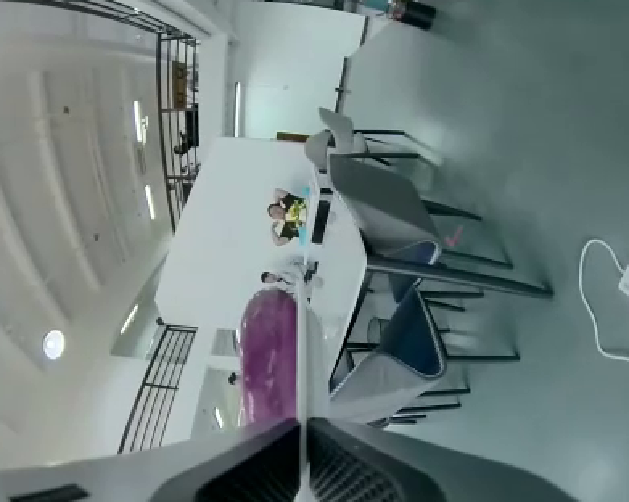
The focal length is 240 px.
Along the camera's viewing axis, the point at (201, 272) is 3.85 m out.
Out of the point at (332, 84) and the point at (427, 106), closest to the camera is the point at (427, 106).
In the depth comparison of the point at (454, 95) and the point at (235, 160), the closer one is the point at (454, 95).
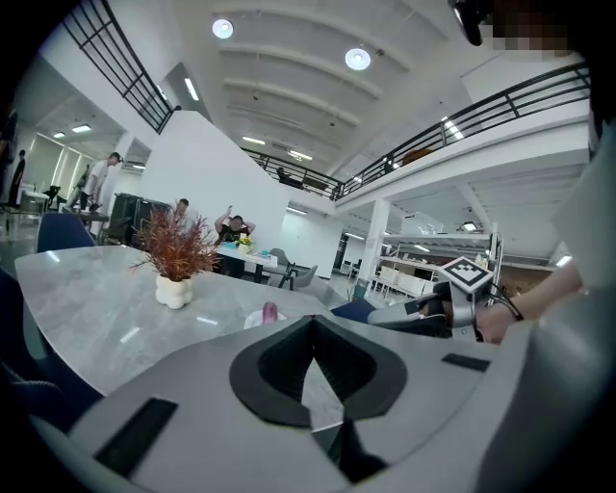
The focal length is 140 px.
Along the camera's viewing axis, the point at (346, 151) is 4.78 m out.
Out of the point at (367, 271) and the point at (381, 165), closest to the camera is the point at (367, 271).
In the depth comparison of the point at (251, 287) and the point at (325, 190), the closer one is the point at (251, 287).
